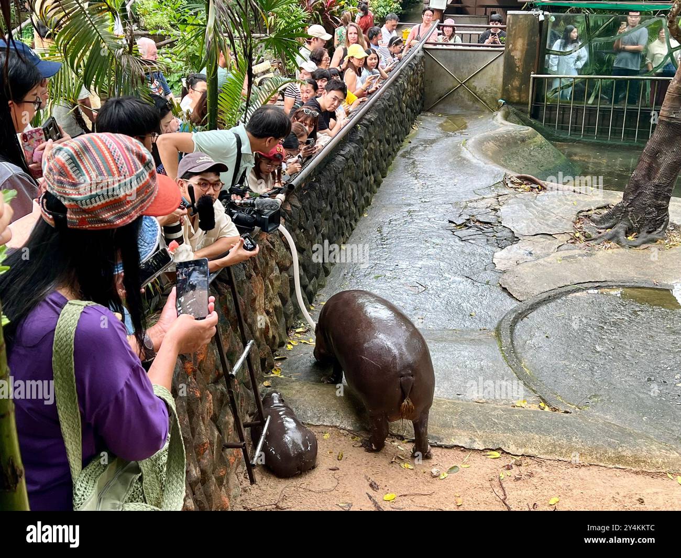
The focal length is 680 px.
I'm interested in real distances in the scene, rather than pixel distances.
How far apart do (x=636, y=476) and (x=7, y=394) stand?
3959 millimetres

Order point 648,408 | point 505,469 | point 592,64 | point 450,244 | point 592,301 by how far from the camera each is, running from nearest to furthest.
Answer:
1. point 505,469
2. point 648,408
3. point 592,301
4. point 450,244
5. point 592,64

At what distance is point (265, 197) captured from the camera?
4.21m

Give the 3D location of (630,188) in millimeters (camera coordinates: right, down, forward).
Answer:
(3595, -1124, 8492)

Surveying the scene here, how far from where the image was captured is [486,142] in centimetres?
1168

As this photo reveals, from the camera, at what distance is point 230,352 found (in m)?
4.11

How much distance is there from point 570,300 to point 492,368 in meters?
1.73

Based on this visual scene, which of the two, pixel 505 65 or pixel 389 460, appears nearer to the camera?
pixel 389 460

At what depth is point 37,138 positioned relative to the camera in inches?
142

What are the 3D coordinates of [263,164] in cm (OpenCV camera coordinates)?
(-56, -83, 496)

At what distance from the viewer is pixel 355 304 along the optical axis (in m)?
4.85

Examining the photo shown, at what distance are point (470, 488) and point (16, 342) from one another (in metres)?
3.09

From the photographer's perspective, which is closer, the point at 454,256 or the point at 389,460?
the point at 389,460

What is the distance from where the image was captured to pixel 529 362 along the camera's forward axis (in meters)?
5.88

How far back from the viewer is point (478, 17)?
21.5m

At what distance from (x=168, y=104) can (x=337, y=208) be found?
10.4 ft

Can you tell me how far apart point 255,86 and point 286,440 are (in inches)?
145

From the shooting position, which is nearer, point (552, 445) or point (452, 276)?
point (552, 445)

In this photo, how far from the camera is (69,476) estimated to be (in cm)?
174

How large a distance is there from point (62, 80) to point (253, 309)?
82.5 inches

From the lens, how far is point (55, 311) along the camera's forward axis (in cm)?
163

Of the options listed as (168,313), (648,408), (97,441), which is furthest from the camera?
(648,408)

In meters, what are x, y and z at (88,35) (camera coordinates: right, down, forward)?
(-1.64, -1.59, 4.47)
